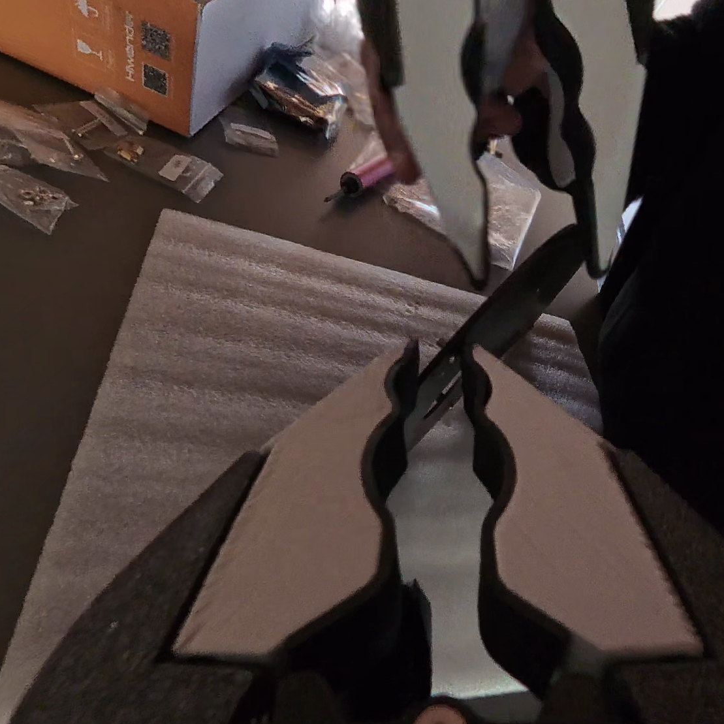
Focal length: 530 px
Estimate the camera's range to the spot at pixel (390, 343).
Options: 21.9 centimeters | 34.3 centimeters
34.3 centimeters
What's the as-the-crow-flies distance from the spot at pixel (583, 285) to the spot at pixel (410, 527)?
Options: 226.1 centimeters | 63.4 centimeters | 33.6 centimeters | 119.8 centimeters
33.6 centimeters
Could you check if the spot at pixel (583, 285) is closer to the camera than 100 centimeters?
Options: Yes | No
Yes
